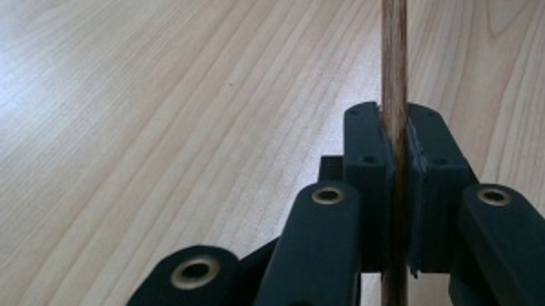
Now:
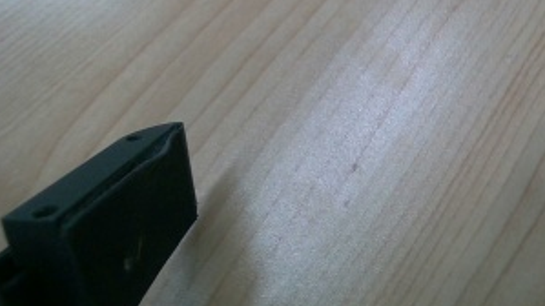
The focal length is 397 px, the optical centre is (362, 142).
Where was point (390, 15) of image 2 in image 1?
[275, 138]
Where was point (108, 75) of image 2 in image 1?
[58, 233]
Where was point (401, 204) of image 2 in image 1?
hidden
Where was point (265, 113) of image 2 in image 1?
[187, 237]
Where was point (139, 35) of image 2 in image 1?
[80, 194]
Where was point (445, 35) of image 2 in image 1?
[317, 146]
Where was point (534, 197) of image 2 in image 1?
hidden
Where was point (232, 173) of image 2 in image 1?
hidden
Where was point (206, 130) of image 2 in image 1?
[143, 261]
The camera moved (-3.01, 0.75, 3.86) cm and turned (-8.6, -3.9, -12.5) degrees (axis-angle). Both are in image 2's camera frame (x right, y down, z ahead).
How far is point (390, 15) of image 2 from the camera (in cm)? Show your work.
In image 1: (275, 138)
Lens distortion: small
With the camera's turn undone = (275, 138) rotated by (8.6, 3.9, 12.5) degrees = (311, 63)
Parallax in x = 311 - 390 = -79 px
Pixels from centre = 311 - 362 = -51 px
Depth = (focal length * move right - pixels from centre * move ahead) / parallax = (397 * (-3.01) - (-51) * 3.86) / (-79) = (-1194.97 - (-196.86)) / (-79) = -998.11 / (-79) = 12.6 cm
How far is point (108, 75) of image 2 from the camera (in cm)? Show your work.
In image 1: (58, 233)
Lens distortion: small
With the camera's turn undone = (58, 233) rotated by (8.6, 3.9, 12.5) degrees = (96, 109)
Parallax in y = 109 - 75 = 34 px
Pixels from centre = 109 - 142 = -33 px
Depth = (focal length * move down - pixels from centre * move ahead) / parallax = (397 * 0.75 - (-33) * 3.86) / 34 = (297.75 - (-127.38)) / 34 = 425.13 / 34 = 12.5 cm
